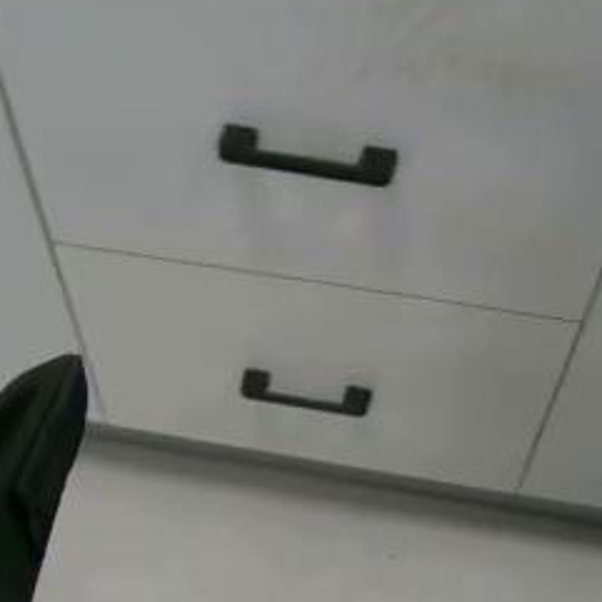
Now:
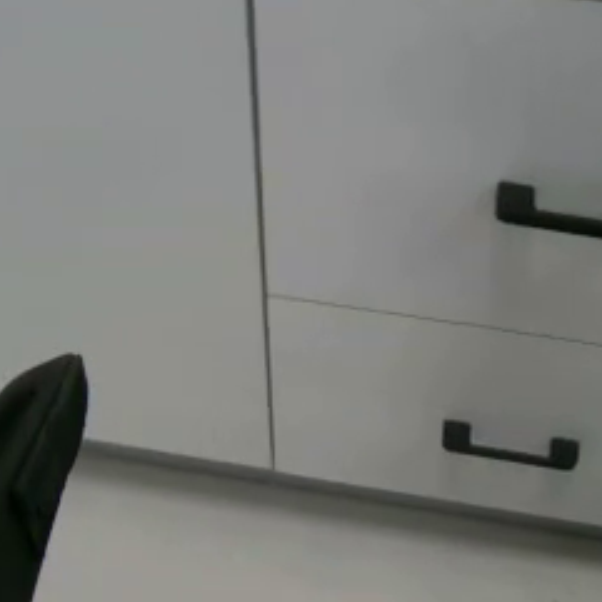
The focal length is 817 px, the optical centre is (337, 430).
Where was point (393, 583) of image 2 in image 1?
[237, 537]
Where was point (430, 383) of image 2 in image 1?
[226, 331]
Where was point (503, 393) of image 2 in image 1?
[289, 339]
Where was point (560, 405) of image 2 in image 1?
[346, 351]
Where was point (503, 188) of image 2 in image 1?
[227, 130]
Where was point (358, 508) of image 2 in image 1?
[212, 466]
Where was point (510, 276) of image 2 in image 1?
[260, 218]
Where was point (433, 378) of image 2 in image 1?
[222, 324]
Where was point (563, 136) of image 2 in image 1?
[263, 76]
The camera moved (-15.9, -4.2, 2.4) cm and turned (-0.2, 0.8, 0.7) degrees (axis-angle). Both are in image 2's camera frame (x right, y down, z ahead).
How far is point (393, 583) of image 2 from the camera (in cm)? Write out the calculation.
Same point in image 1: (237, 537)
Lens distortion: small
Without the rotation = (237, 537) rotated by (0.2, -0.8, -0.7) degrees = (227, 536)
Parallax in x = 227 − 393 = -166 px
Pixels from centre = 227 − 337 = -110 px
Depth = (focal length × move right − pixels from centre × move ahead) ÷ parallax = (817 × (-15.9) − (-110) × 2.4) ÷ (-166) = (-12990.3 − (-264)) ÷ (-166) = -12726.3 ÷ (-166) = 76.7 cm
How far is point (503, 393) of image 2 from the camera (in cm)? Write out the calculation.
Same point in image 1: (289, 339)
Lens distortion: small
Without the rotation = (289, 339) rotated by (0.2, -0.8, -0.7) degrees = (276, 337)
Parallax in x = 276 − 503 = -227 px
Pixels from centre = 276 − 337 = -61 px
Depth = (focal length × move right − pixels from centre × move ahead) ÷ parallax = (817 × (-15.9) − (-61) × 2.4) ÷ (-227) = (-12990.3 − (-146.4)) ÷ (-227) = -12843.9 ÷ (-227) = 56.6 cm
